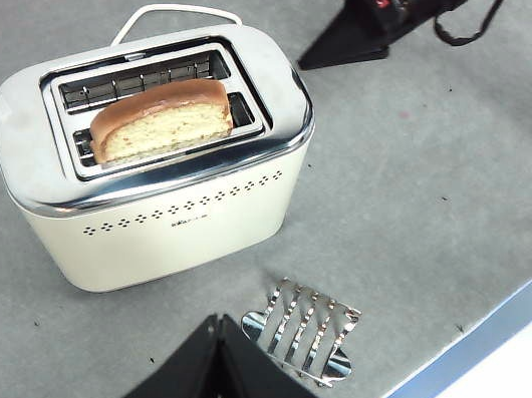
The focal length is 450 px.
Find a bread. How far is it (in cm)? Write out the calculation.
Location: (165, 118)
Edge pixels: (91, 136), (227, 102)
Apparent size = √((227 - 91)² + (136 - 102)²) = 140 px
Actual size ≈ 9.9 cm
Distance = focal length × actual size / apparent size = 450 × 9.9 / 140 = 31.8 cm
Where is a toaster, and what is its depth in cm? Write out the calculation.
Location: (126, 222)
Edge pixels: (25, 216), (297, 74)
Apparent size = √((297 - 25)² + (216 - 74)²) = 307 px
Actual size ≈ 24.5 cm
Distance = focal length × actual size / apparent size = 450 × 24.5 / 307 = 35.9 cm
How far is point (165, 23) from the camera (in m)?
0.671
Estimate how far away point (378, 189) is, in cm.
55.4
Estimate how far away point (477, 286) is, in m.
0.500
